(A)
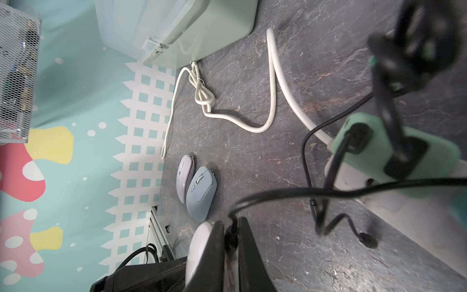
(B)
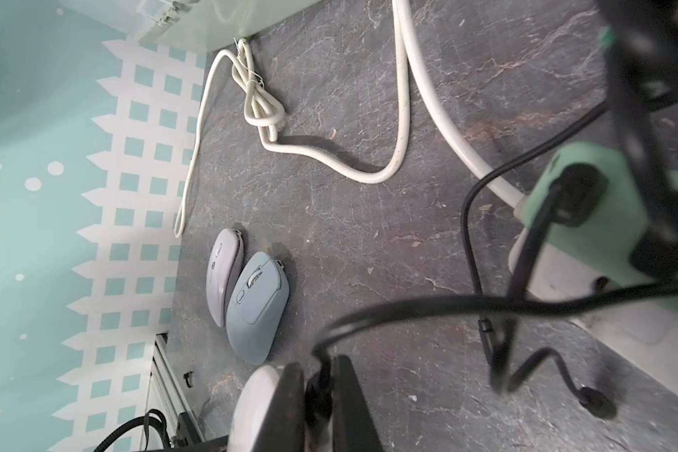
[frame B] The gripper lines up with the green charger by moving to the right.
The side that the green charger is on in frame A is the right.
